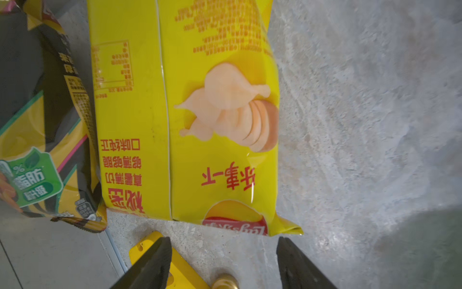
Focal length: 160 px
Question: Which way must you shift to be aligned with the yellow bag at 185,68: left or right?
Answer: left

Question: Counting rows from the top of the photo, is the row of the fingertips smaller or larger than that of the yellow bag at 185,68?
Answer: larger

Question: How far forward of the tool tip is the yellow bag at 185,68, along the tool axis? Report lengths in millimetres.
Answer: 36

